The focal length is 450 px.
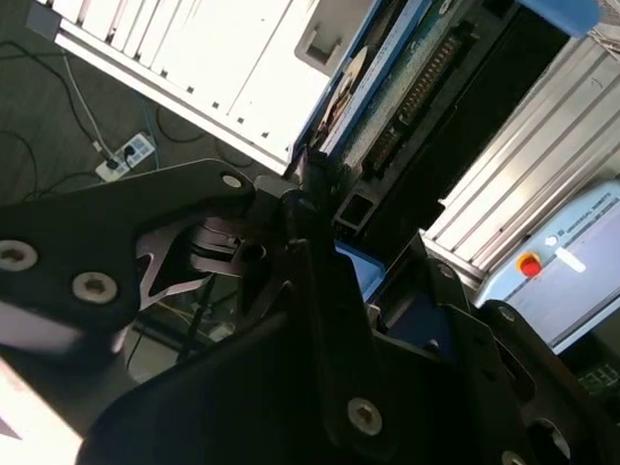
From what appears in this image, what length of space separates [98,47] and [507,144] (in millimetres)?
583

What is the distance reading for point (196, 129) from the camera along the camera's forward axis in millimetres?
1535

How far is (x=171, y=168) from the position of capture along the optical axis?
107 millimetres

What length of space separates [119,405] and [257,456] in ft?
0.066

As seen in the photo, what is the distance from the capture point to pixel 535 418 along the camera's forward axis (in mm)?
101

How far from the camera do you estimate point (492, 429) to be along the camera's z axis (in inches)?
3.04

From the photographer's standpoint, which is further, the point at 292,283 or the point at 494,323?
the point at 494,323

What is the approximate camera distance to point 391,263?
13.6cm

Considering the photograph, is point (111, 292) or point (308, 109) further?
point (308, 109)

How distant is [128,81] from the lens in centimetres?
62.1

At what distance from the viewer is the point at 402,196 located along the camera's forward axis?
0.127 m

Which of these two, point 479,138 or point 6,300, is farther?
point 479,138

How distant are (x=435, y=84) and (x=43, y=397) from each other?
0.106 meters

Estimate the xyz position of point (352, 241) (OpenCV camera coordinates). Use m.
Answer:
(0.013, 0.002, 0.134)

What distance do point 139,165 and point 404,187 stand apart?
1.605 meters

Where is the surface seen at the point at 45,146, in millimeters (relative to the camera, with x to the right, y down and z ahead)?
(-920, -300, 1577)

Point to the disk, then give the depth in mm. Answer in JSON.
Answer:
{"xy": [416, 79], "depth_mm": 116}

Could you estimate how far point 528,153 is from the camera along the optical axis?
650 millimetres
